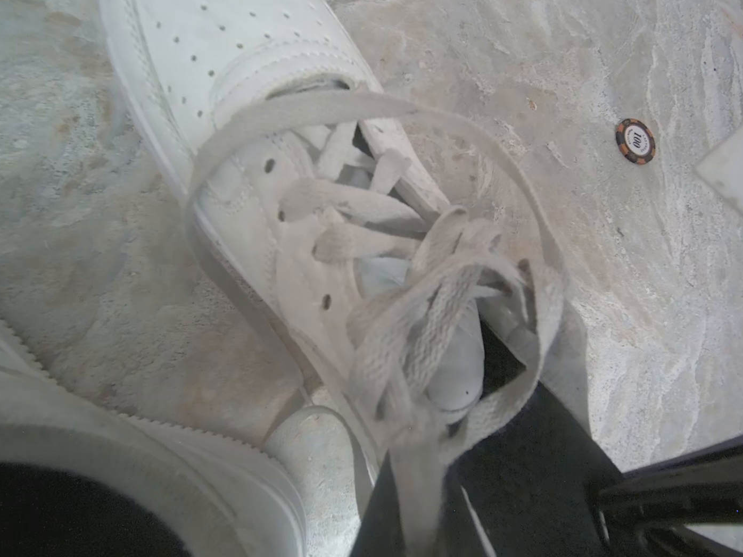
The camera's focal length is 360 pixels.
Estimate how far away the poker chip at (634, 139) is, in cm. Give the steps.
Real size ≈ 4.1 cm
Edge pixels: (621, 120), (649, 161)
Apparent size = sqrt((649 - 621)^2 + (161 - 120)^2) = 50 px
Depth = focal length * real size / apparent size = 360 * 4.1 / 50 = 29.5 cm
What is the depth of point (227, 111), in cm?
11.5
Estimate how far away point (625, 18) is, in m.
0.340
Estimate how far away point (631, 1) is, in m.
0.348
